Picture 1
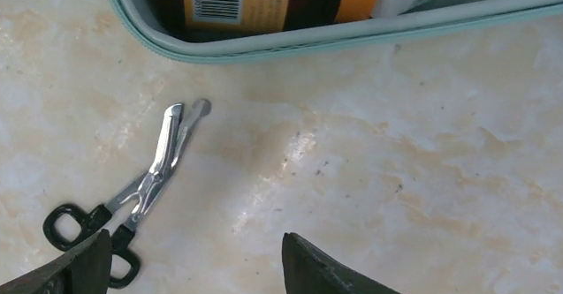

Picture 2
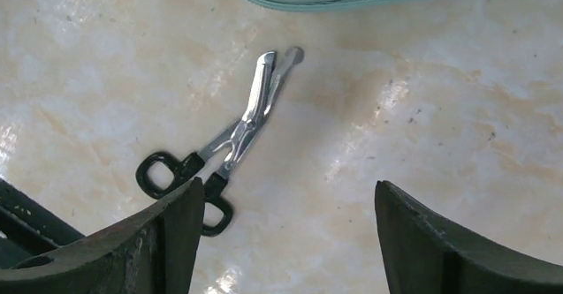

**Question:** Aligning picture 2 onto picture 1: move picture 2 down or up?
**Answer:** down

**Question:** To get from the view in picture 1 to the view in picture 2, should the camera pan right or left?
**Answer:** left

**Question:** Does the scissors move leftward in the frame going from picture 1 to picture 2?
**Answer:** no

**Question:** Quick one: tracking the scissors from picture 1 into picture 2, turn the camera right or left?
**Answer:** right

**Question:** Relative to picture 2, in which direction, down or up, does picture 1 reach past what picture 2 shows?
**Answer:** up

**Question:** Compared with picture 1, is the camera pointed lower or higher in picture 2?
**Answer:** lower

